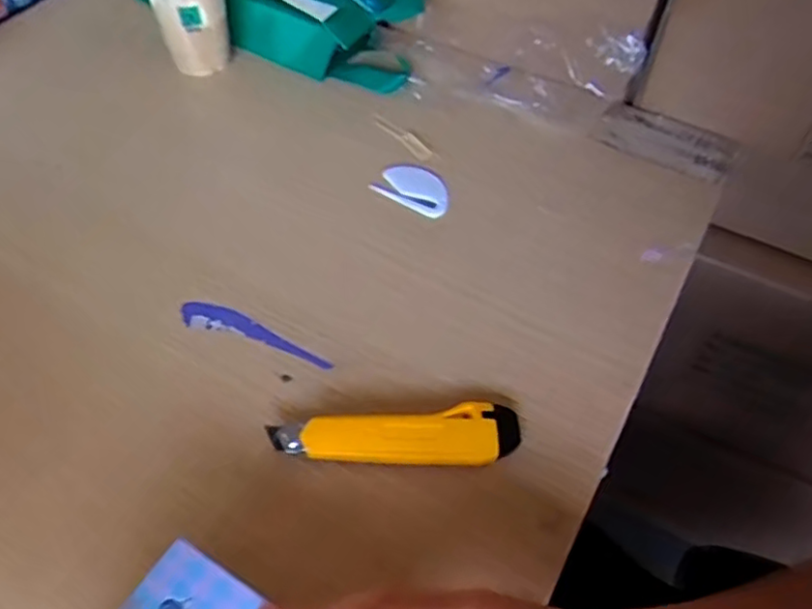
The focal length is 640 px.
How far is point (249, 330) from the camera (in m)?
0.465
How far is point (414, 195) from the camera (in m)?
0.555
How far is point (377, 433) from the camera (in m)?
0.402
